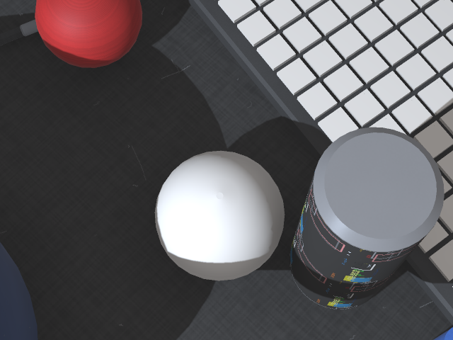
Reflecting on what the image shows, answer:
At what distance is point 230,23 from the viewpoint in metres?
0.503

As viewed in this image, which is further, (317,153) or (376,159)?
(317,153)

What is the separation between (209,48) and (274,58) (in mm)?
44

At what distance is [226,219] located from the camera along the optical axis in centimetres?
41.1

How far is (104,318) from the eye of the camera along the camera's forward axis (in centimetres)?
45.9

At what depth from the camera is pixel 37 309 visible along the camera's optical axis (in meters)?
0.460

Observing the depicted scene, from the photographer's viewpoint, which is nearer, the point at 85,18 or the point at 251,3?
the point at 85,18

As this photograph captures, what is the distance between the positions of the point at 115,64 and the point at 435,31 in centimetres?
18.9

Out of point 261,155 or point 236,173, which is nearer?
point 236,173

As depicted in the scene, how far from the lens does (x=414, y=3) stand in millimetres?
509

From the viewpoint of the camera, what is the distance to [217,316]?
46.0 centimetres

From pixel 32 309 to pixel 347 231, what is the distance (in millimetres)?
197

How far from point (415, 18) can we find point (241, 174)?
159mm

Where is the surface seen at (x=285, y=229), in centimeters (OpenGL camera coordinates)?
(3.3, -3.3, -47.6)

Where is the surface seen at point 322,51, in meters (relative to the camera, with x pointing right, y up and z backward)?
(0.055, 0.068, -0.494)

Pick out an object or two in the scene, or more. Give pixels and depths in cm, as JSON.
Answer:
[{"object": "ball", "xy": [219, 215], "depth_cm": 41.0}]

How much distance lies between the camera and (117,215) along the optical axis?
47.8 centimetres

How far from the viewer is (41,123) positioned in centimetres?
49.6
